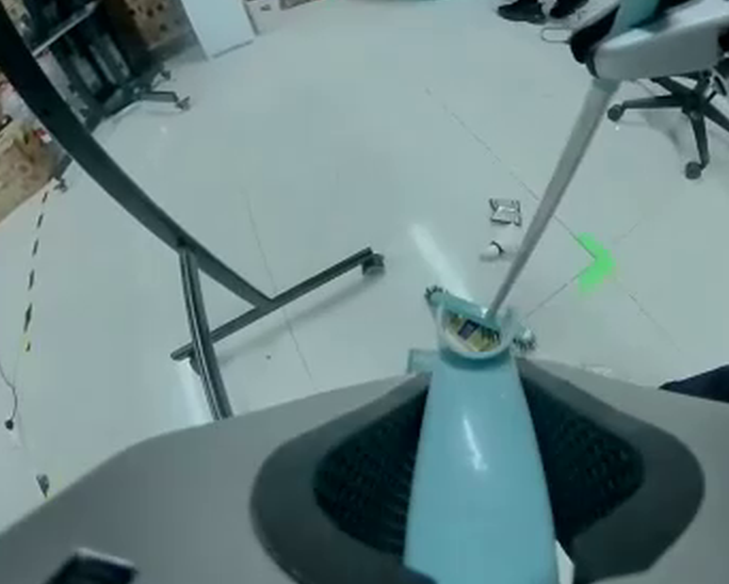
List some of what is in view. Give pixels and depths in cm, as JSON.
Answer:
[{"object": "trash", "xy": [506, 218], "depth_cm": 79.8}]

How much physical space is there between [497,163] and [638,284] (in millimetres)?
563

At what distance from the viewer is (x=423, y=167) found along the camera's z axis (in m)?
0.934

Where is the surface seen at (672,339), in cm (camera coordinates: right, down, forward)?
(74.7, 17.5, 58.2)

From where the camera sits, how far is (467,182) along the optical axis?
87.9cm

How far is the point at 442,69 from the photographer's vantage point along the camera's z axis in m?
1.105

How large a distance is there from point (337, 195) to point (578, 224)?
727 mm

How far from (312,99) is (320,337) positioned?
94.7 cm

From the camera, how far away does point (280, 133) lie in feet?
3.717

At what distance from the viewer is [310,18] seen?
151.9 cm

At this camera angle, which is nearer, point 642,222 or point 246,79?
point 642,222

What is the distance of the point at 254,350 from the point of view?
33.50 inches

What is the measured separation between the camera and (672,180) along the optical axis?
0.692 m

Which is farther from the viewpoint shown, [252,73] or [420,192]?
[252,73]

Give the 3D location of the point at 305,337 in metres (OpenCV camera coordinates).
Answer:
(-0.144, 0.113, 0.831)

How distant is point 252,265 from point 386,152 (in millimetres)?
540

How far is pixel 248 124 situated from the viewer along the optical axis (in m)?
1.193
